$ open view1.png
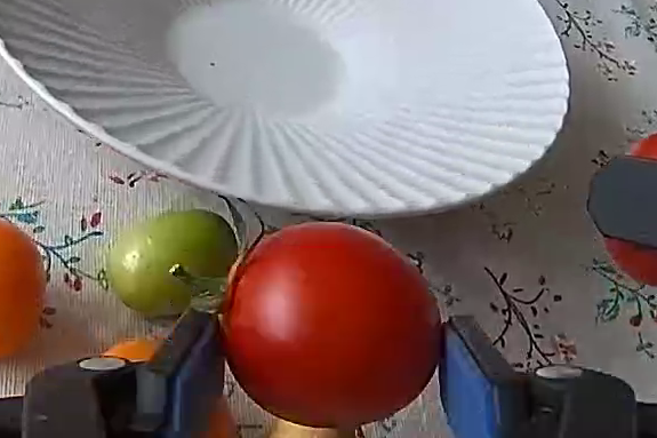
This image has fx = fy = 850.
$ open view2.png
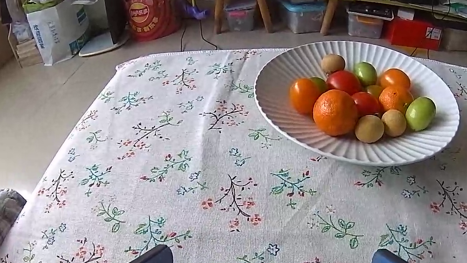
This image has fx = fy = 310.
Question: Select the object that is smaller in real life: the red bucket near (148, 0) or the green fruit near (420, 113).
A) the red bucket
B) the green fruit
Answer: B)

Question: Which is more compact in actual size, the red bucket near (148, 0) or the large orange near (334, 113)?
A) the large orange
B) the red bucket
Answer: A)

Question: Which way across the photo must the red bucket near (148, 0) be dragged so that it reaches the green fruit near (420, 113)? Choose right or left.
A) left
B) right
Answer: B)

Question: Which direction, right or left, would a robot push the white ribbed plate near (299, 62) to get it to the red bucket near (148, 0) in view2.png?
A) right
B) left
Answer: B)

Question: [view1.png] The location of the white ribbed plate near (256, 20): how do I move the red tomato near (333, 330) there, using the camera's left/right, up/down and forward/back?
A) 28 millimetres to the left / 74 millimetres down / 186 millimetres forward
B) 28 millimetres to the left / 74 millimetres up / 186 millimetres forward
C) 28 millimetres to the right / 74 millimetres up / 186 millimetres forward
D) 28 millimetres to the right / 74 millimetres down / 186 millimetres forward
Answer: B)

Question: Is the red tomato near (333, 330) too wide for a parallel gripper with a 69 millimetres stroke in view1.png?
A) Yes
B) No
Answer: B)

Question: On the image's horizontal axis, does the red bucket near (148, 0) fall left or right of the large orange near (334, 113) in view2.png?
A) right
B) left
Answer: B)

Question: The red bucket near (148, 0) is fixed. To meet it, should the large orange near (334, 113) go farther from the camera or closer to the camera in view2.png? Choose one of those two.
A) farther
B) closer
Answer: A)

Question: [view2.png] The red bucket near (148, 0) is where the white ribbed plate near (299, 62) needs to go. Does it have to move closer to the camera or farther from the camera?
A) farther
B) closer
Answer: A)

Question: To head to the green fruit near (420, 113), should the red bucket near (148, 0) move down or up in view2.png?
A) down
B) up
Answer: A)

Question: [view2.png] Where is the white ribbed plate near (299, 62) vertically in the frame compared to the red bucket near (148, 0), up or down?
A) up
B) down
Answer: B)

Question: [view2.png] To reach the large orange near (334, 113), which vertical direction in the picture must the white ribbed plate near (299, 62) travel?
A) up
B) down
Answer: B)

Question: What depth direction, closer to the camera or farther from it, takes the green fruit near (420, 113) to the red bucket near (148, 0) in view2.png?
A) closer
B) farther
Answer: B)

